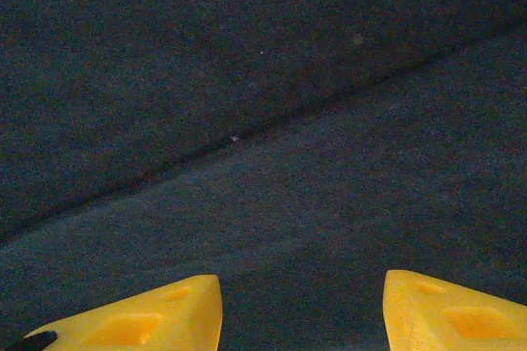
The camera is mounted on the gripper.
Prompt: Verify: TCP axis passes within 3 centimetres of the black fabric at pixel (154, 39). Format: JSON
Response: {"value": false}

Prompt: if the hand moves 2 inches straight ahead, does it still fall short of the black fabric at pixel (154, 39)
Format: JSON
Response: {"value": true}

